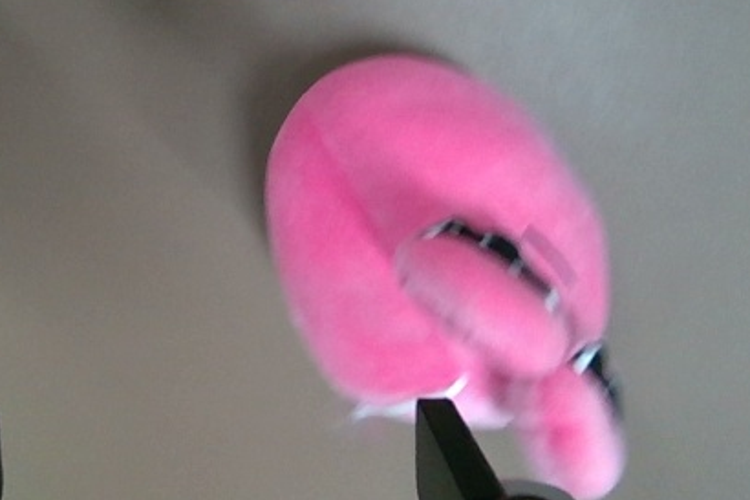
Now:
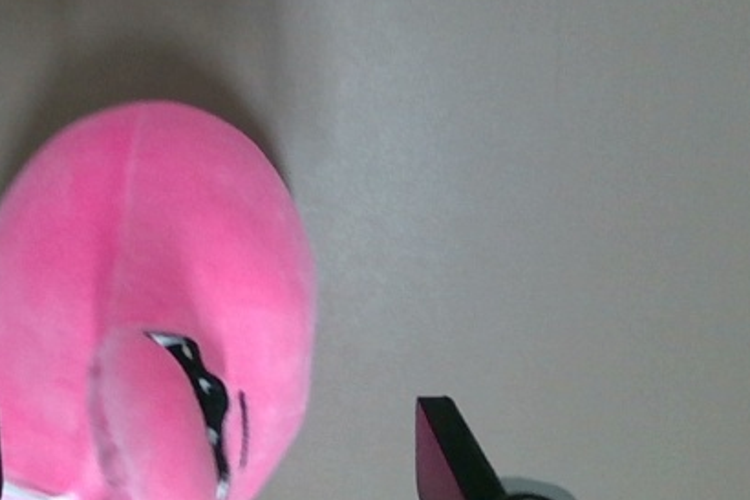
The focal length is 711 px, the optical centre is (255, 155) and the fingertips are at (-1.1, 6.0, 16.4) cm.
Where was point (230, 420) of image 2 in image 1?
[527, 251]
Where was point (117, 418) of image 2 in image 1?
[436, 296]
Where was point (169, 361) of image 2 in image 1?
[447, 239]
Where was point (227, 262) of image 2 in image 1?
[444, 151]
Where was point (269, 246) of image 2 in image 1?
[465, 116]
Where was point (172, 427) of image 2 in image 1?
[477, 276]
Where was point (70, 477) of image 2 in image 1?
[450, 365]
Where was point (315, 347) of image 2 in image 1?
[566, 161]
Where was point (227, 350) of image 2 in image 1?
[494, 208]
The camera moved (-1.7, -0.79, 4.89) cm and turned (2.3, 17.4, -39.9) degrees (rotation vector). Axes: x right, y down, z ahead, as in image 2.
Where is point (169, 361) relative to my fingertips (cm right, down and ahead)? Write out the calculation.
In image 1: (447, 239)
Lens distortion: small
Corrected for the turn = (447, 239) rotated by (-2.3, -17.4, 39.9) degrees = (138, 295)
Disparity in y = 295 - 361 = -66 px
Pixels from centre = 295 - 155 = 140 px
Depth = (focal length · move down - pixels from centre · move ahead) / disparity = (711 · (-0.79) - 140 · 4.89) / (-66) = (-561.69 - 684.6) / (-66) = -1246.29 / (-66) = 18.9 cm
Right of the camera = (x - centre x) · depth / focal length = (169 - 255) · 18.9 / 711 = -2.3 cm
Down from the camera = (y - centre y) · depth / focal length = (361 - 155) · 18.9 / 711 = 5.5 cm
From the fingertips = (right, down, depth) - fingertips = (-2.3, 5.5, 18.9) - (-1.1, 6.0, 16.4) = (-1.2, -0.5, 2.5) cm
If I closed now, would that point be between the fingertips? no
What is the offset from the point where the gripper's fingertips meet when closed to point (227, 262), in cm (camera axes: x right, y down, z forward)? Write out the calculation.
In image 1: (444, 151)
Lens distortion: small
Corrected for the turn = (444, 151) rotated by (-2.3, -17.4, 39.9) degrees = (191, 225)
Disparity in y = 225 - 262 = -37 px
Pixels from centre = 225 - 155 = 70 px
Depth = (focal length · move down - pixels from centre · move ahead) / disparity = (711 · (-0.79) - 70 · 4.89) / (-37) = (-561.69 - 342.3) / (-37) = -903.99 / (-37) = 24.4 cm
Right of the camera = (x - centre x) · depth / focal length = (227 - 255) · 24.4 / 711 = -1.0 cm
Down from the camera = (y - centre y) · depth / focal length = (262 - 155) · 24.4 / 711 = 3.7 cm
From the fingertips = (right, down, depth) - fingertips = (-1.0, 3.7, 24.4) - (-1.1, 6.0, 16.4) = (0.1, -2.3, 8.0) cm
If I closed now, would that point be between the fingertips? no
